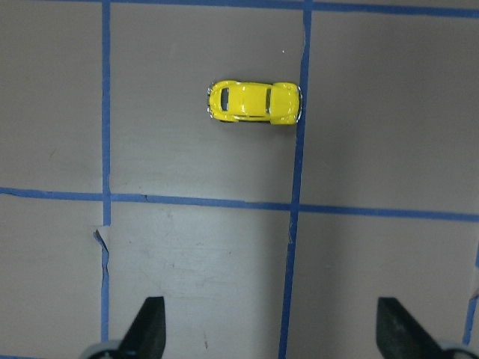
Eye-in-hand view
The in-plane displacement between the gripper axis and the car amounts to 2 cm to the left and 12 cm up.
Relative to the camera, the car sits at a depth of 40 cm.
